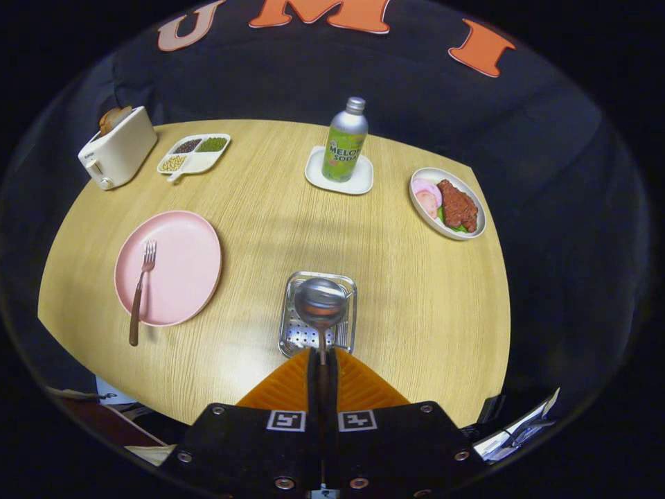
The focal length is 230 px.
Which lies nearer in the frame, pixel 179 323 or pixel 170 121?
pixel 179 323

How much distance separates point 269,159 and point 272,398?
465mm

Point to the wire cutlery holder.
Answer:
(301,337)

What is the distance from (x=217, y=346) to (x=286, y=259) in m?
0.180

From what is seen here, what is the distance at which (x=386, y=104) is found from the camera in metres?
0.487

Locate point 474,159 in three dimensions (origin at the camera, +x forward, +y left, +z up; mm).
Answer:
(594, -476, 351)

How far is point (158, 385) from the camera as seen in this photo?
202 mm

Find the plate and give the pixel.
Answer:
[179, 267]

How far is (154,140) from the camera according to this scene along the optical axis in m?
0.397

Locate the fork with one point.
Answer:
(134, 324)

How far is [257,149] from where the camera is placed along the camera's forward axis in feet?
1.435

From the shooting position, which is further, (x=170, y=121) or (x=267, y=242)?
(x=170, y=121)

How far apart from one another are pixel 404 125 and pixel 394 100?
103 millimetres

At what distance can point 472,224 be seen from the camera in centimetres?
39.5

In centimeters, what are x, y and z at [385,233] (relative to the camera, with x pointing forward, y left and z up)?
(38.1, -9.1, 3.2)

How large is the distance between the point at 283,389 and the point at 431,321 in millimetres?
295

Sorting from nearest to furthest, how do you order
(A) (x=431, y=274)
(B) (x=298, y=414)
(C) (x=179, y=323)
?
(B) (x=298, y=414) → (C) (x=179, y=323) → (A) (x=431, y=274)

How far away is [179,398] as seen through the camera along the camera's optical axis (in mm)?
202

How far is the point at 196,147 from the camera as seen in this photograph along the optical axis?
1.311 feet

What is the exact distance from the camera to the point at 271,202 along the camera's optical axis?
37.6 cm
